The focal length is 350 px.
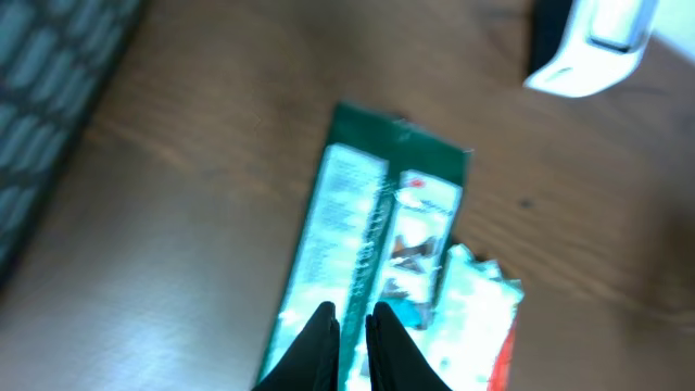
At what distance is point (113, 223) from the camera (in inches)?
10.10

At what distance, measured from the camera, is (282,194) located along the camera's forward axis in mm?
295

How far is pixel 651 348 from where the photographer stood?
1.395 ft

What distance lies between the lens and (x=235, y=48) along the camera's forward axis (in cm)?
28.8

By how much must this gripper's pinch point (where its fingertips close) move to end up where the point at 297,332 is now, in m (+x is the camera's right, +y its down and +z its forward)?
(-0.042, 0.076, 0.188)

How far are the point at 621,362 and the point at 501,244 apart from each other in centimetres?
22.2

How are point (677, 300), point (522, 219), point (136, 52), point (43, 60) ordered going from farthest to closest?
point (677, 300)
point (522, 219)
point (136, 52)
point (43, 60)

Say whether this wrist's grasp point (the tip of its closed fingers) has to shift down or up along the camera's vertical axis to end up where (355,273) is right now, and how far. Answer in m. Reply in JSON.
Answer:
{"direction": "down", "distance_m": 0.031}

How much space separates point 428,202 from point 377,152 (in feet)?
0.206

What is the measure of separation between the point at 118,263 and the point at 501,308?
32.4cm

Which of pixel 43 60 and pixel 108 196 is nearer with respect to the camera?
pixel 43 60

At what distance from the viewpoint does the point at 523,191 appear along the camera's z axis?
37.4 cm

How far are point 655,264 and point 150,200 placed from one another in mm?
562

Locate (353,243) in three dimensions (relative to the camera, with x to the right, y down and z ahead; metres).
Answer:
(0.002, 0.040, 0.299)

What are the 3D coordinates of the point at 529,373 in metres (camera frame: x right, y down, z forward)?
(0.188, 0.186, 0.367)

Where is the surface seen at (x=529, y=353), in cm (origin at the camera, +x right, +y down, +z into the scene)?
(18.8, 16.6, 36.8)

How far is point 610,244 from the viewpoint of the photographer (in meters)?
0.411

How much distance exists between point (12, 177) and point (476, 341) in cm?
35.4

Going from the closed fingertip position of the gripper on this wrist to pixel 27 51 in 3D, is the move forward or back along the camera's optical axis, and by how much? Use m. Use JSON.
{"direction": "forward", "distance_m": 0.048}

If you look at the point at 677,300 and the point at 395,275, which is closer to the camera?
the point at 395,275

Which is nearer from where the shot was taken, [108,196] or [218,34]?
[108,196]

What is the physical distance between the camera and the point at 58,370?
244 mm

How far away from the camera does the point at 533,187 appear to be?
14.91 inches

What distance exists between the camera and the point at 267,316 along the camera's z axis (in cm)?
28.8

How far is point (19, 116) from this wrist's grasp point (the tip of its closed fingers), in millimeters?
175

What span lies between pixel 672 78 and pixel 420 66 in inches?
14.77

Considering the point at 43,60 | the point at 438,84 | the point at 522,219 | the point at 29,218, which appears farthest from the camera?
the point at 522,219
